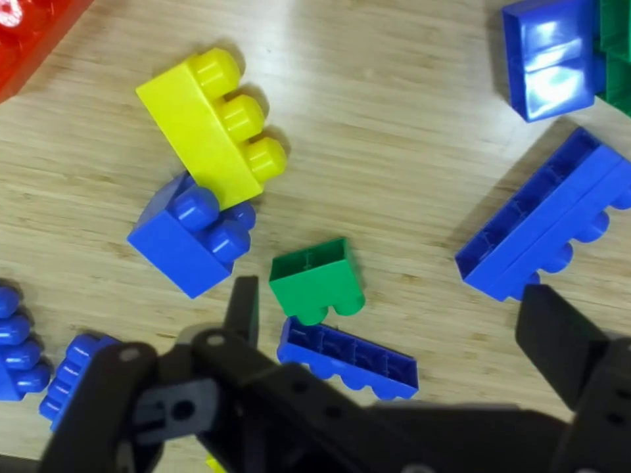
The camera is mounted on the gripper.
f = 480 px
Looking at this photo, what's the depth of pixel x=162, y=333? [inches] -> about 17.4 in
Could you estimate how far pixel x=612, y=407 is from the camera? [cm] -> about 8.9 cm
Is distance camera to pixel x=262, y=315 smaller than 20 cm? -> no
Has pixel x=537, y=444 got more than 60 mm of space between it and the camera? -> yes
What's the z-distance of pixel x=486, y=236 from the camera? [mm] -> about 352 mm
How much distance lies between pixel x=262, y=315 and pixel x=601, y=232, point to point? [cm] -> about 26.6 cm
